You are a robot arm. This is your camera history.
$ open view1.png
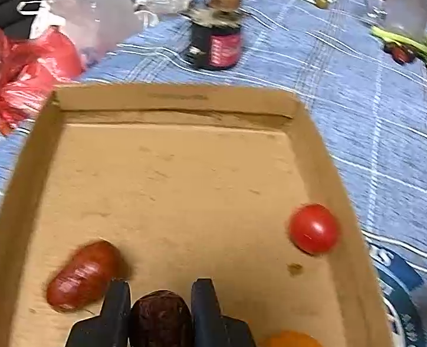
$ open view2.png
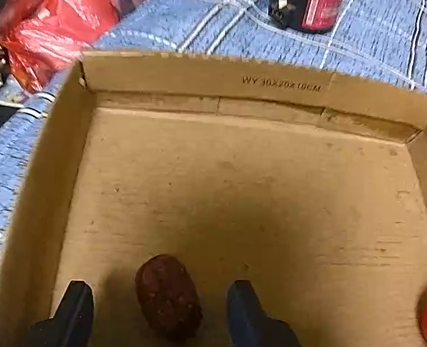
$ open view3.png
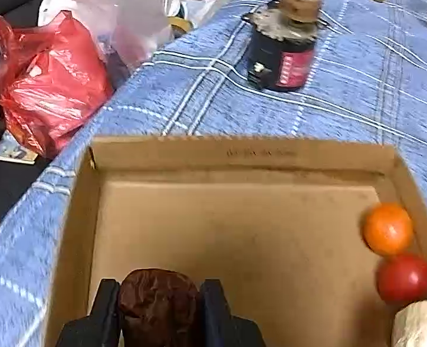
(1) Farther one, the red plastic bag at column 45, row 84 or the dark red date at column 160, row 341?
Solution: Between the dark red date at column 160, row 341 and the red plastic bag at column 45, row 84, the one that lies farther from the camera is the red plastic bag.
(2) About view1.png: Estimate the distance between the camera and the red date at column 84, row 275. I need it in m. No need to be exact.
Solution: From the lens, the red date at column 84, row 275 is about 0.17 m away.
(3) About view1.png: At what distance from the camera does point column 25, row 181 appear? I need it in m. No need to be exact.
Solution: The estimated depth of point column 25, row 181 from the camera is 0.21 m.
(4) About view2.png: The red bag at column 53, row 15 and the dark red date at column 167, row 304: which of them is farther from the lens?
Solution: Of the red bag at column 53, row 15 and the dark red date at column 167, row 304, the more remote from the camera is the red bag.
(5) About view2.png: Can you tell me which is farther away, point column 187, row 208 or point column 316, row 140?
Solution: Comparing point column 187, row 208 with point column 316, row 140, the object at greater depth is point column 316, row 140.
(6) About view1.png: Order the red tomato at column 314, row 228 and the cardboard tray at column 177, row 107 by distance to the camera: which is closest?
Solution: Of the cardboard tray at column 177, row 107 and the red tomato at column 314, row 228, the one nearer the lens is the red tomato.
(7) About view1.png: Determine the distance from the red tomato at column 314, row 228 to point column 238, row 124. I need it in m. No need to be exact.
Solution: The segment joining the red tomato at column 314, row 228 and point column 238, row 124 has a length of 0.12 m.
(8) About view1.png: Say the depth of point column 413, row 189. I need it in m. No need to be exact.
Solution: The camera depth at point column 413, row 189 is 0.29 m.
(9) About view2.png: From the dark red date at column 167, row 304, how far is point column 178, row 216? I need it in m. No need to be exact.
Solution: From the dark red date at column 167, row 304 to point column 178, row 216 it is 0.05 m.
